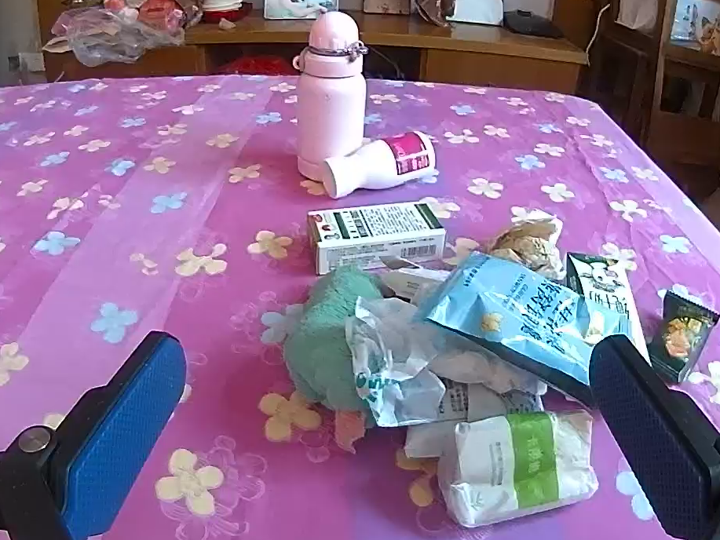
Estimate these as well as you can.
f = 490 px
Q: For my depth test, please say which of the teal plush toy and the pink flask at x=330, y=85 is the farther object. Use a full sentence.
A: Of the teal plush toy and the pink flask at x=330, y=85, the more distant from the viewpoint is the pink flask.
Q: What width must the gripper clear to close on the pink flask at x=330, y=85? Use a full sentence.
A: To grasp the pink flask at x=330, y=85, the gripper must open about 6.6cm.
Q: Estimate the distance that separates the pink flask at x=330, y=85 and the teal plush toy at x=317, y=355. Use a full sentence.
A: The distance from the pink flask at x=330, y=85 to the teal plush toy at x=317, y=355 is 27.6cm.
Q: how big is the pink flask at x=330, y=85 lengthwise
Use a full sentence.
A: Taking its longest dimension, the pink flask at x=330, y=85 measures about 14.0cm.
